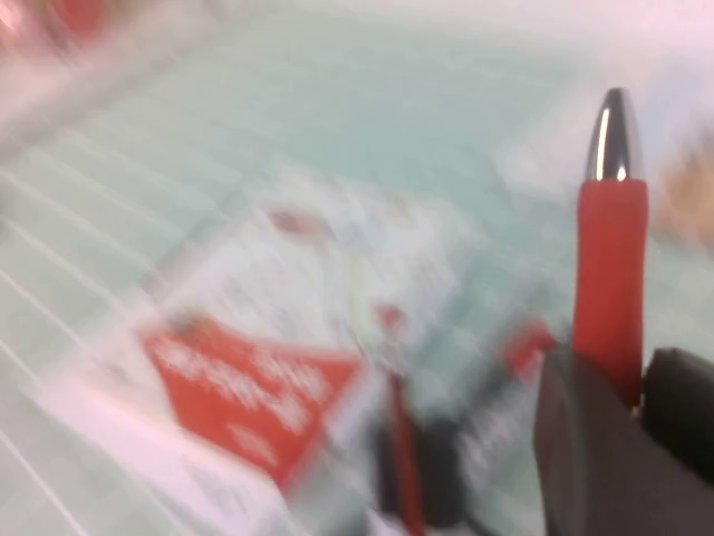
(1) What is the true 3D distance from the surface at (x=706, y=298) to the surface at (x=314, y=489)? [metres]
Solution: Around 0.277 m, point to point.
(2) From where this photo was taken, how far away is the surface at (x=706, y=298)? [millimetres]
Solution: Estimated at 438 mm.
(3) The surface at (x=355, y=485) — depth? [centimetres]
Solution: About 38.5 cm from the camera.
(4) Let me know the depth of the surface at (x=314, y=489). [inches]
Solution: Around 15.1 in.
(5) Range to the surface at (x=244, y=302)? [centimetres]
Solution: Around 51.7 cm.
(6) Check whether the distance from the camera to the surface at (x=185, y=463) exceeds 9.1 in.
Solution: yes
